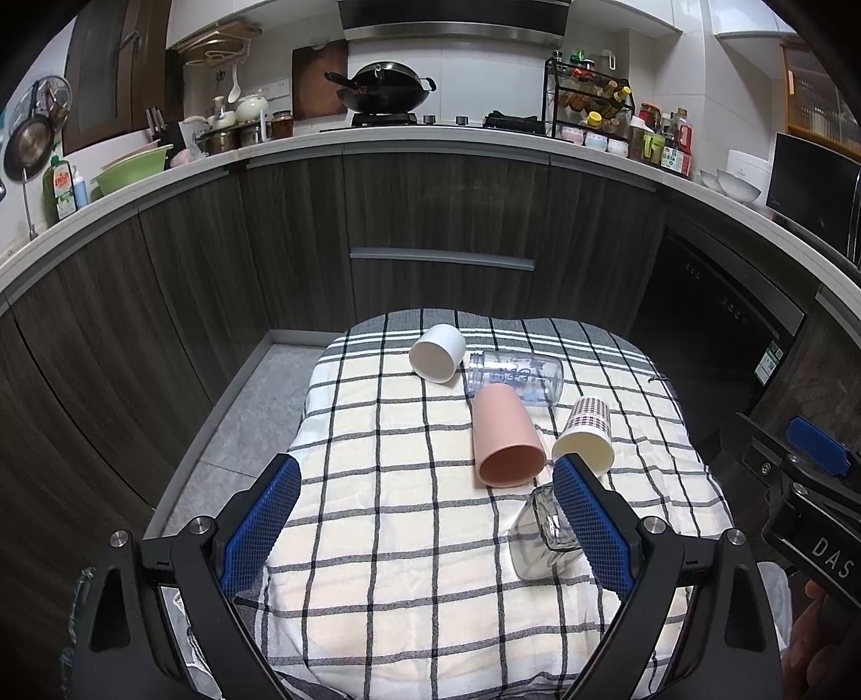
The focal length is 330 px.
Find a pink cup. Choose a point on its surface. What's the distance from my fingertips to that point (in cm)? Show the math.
Where the fingertips would meet: pixel (426, 451), depth ≈ 13.1 cm
Pink cup: pixel (500, 412), depth ≈ 35.0 cm
Forward = object depth - fingertip depth = 35.0 - 13.1 = 21.9 cm
Right of the fingertips ≈ 8.0 cm
Down from the fingertips ≈ 1.6 cm
Straight-line distance = √(forward² + right² + down²) = √(21.9² + 8.0² + 1.6²) = 23.4 cm
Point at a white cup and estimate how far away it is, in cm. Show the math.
Position in the image: (437, 353)
Edge pixels: (423, 378), (452, 326)
Span in the image = √((452 - 423)² + (378 - 326)²) = 60 px
Physical span ≈ 8.5 cm
Depth = focal length × physical span / span in the image = 330 × 8.5 / 60 = 46.8 cm
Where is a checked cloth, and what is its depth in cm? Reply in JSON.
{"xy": [390, 589], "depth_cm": 25.4}
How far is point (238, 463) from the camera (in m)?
0.89
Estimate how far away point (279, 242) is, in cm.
101.3
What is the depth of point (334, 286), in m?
1.11
